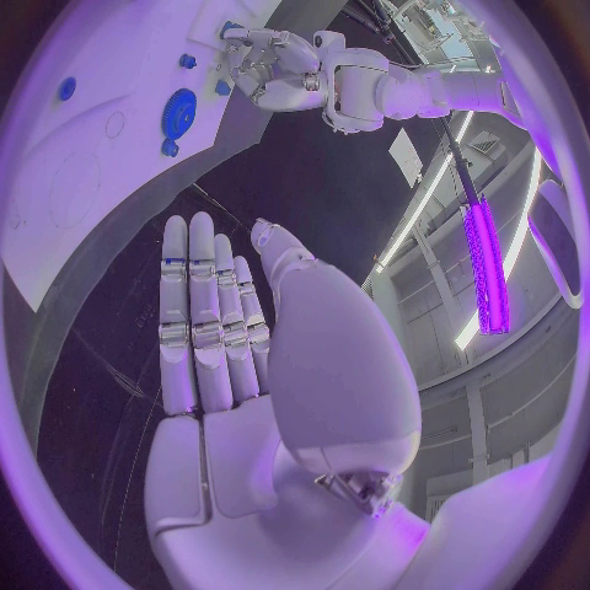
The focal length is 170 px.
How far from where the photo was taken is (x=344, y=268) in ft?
4.057

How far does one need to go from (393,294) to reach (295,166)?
8.503 feet

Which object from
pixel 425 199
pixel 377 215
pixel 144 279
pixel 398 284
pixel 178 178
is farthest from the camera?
pixel 398 284

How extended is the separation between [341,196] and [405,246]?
256.2 cm

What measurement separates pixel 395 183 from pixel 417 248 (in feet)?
7.541

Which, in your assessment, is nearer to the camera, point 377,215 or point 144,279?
point 144,279

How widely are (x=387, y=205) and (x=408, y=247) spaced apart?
235.9 cm

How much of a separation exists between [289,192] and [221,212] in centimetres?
45.0

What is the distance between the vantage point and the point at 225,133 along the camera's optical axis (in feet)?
1.065

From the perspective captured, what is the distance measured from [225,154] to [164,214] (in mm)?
573

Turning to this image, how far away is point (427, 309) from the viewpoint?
216.9 centimetres

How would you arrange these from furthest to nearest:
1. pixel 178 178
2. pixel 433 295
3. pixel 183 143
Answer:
pixel 433 295 → pixel 178 178 → pixel 183 143

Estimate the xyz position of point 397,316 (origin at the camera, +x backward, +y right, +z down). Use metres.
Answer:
(-2.371, 1.786, 0.292)

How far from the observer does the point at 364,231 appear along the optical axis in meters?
1.111

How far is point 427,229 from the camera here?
96.80 inches

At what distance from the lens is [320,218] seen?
1.063m

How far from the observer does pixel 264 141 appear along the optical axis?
0.809 m

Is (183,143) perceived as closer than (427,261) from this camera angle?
Yes

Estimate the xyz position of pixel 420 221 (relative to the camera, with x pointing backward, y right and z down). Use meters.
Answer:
(-2.454, 2.522, -1.111)

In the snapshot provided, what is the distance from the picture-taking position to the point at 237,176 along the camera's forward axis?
2.991ft

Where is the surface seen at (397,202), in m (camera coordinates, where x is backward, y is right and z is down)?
(-1.001, 0.806, -0.548)

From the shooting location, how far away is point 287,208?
3.369 ft

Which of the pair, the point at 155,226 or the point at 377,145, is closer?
the point at 155,226
